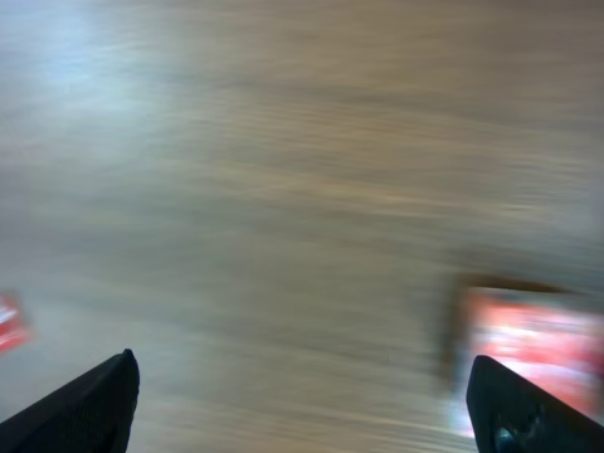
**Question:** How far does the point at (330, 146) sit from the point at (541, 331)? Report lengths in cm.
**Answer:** ~14.4 cm

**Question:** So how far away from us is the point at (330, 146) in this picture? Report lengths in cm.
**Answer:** ~20.0 cm

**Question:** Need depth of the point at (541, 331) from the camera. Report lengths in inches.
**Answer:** ~8.2 in

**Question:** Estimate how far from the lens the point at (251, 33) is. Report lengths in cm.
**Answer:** ~19.2 cm

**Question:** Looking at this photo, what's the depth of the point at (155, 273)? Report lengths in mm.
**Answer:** ~226 mm

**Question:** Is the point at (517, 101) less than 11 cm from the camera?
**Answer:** nope

